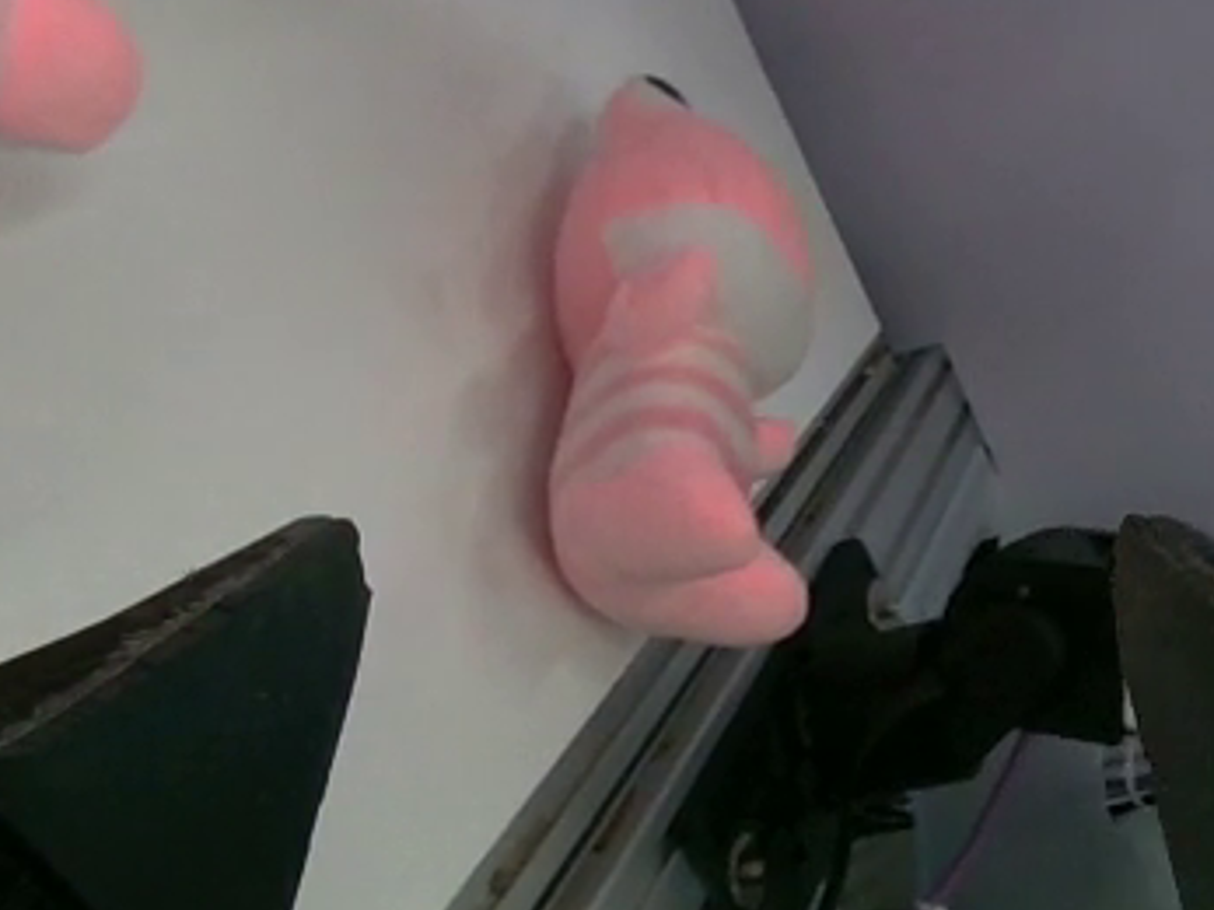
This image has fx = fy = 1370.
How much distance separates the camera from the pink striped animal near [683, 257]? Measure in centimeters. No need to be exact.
43 centimeters
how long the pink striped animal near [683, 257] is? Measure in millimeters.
177 millimeters
